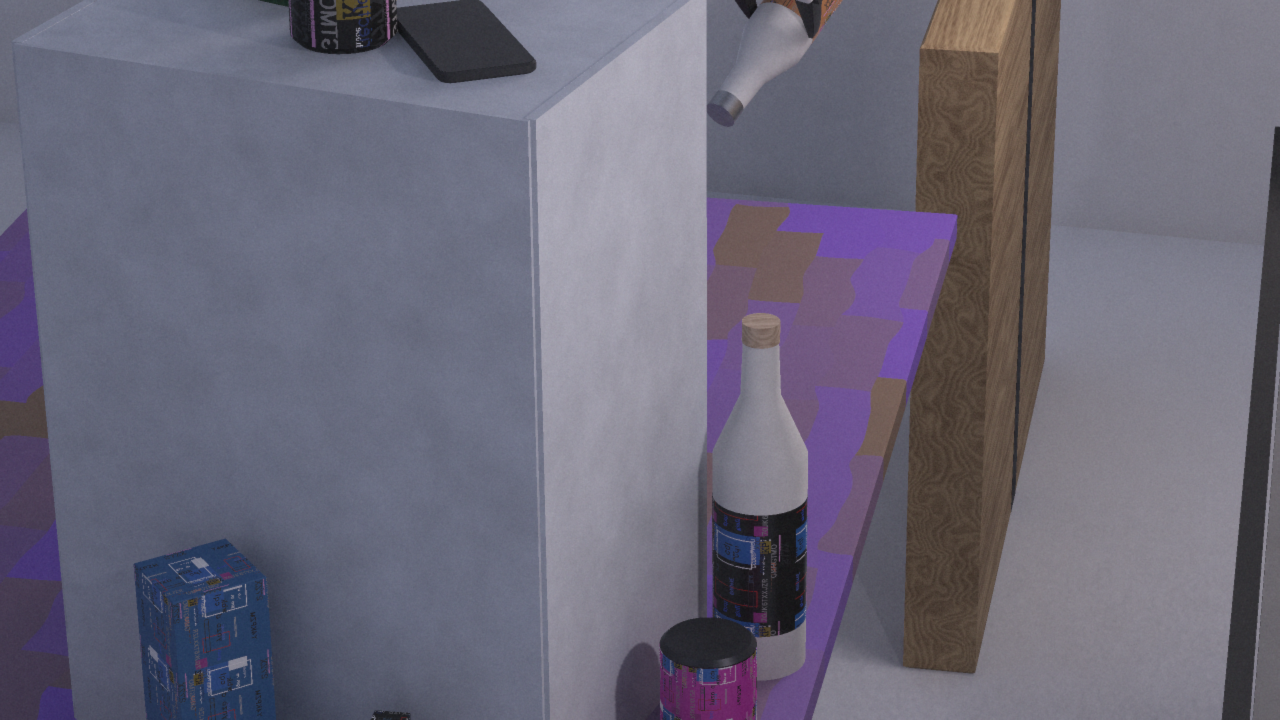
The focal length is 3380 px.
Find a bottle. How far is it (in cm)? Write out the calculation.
Pixel: (764, 54)
Opposite edges: (742, 34), (789, 68)
Apparent size = sqrt((789 - 742)^2 + (68 - 34)^2) = 58 px
True size: about 5.3 cm
Depth = focal length * true size / apparent size = 3380 * 5.3 / 58 = 308.9 cm
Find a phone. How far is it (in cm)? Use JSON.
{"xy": [463, 41], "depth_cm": 240.6}
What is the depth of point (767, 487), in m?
2.648
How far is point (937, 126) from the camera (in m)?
3.727
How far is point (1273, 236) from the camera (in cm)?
324.0
